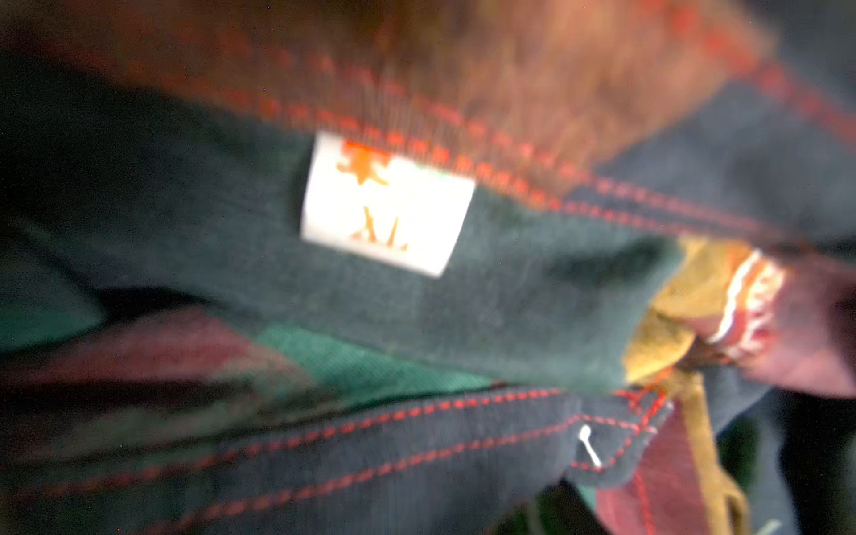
For the gripper to line up with the white tag, what vertical move in the gripper's own frame is needed? -> Looks like 70 millimetres up.
Estimate how far the white tag sits to the left or right of the gripper tips. -> From here, 8 millimetres left.
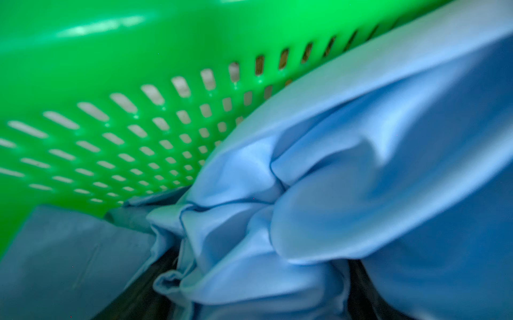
For the gripper to line up with the bright green plastic basket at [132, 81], what vertical move in the gripper's own frame is needed? -> Looks like 82 millimetres up.
Estimate how far the bright green plastic basket sits to the left or right of the gripper tips. -> From here, 39 millimetres left.
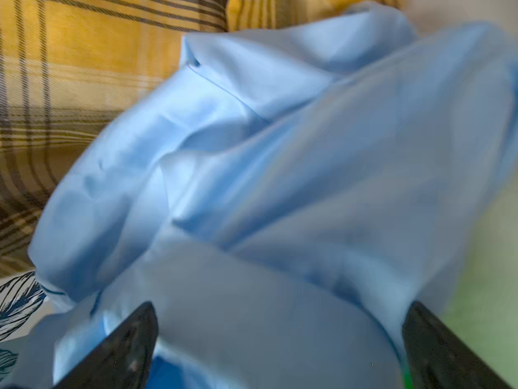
For the gripper to line up with the soft yellow plaid shirt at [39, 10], what vertical move in the gripper's own frame is needed? -> Looks like 87 millimetres up.
Estimate how far the soft yellow plaid shirt sits to the left or right of the gripper tips. -> From here, 144 millimetres left.
